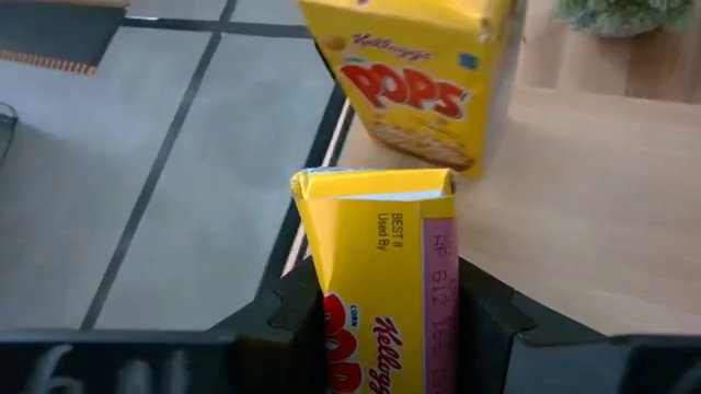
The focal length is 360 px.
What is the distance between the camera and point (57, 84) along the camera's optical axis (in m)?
2.084

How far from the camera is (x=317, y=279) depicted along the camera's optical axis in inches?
3.08

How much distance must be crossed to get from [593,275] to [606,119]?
0.282 ft

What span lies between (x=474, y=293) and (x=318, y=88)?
1519 mm

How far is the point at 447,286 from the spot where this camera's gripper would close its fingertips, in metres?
0.039

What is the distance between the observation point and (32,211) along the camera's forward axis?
1.876 meters

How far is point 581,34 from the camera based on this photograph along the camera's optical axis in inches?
14.17

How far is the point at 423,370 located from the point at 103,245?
1.997m

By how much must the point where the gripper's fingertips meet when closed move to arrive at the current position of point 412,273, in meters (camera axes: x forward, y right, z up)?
(-0.041, 0.001, 0.005)

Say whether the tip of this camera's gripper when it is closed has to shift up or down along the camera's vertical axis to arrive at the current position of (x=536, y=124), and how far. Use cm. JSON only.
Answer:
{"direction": "up", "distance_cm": 6.3}

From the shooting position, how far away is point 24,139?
6.734 feet

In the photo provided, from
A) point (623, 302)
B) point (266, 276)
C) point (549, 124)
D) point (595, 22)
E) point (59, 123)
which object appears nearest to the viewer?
point (623, 302)

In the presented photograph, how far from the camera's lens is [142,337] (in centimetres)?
3.4

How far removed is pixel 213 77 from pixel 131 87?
0.528 m

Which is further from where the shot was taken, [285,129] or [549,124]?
[285,129]

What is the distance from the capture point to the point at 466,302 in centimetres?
7.6

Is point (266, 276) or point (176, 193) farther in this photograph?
point (176, 193)

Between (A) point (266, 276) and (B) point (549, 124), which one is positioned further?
(A) point (266, 276)

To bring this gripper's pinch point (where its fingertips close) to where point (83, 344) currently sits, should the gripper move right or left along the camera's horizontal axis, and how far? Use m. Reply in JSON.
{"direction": "left", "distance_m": 0.036}

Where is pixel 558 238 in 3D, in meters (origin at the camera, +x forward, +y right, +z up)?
(0.182, 0.106, -0.020)

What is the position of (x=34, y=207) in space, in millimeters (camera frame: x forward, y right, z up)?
(1882, -1709, -39)

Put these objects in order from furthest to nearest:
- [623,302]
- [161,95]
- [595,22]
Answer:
[161,95] → [595,22] → [623,302]

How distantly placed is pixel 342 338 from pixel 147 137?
1.984 m

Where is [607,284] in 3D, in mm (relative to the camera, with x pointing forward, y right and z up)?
(170, 123, -41)

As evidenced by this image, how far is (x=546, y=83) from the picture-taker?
14.11 inches

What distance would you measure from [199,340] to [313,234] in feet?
0.128

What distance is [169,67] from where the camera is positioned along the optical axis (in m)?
1.819
